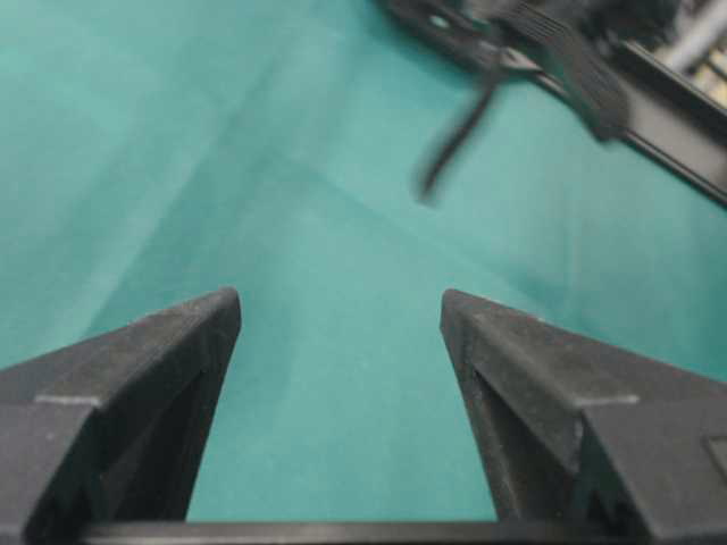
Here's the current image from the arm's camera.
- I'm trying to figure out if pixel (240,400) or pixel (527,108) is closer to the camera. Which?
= pixel (240,400)
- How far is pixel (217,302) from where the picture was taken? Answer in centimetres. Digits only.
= 13.5
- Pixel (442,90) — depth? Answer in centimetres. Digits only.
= 56.0
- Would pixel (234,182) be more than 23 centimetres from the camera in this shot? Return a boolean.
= True
